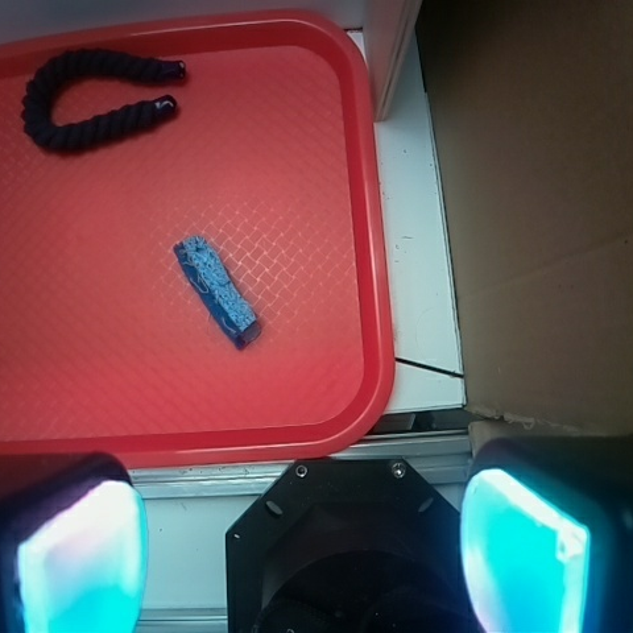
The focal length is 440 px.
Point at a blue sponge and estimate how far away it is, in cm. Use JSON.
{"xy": [199, 263], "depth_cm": 27.0}
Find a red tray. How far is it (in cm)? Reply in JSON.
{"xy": [94, 350], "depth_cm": 28.3}
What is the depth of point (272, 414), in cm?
28.0
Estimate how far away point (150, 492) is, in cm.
27.9
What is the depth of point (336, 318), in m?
0.284
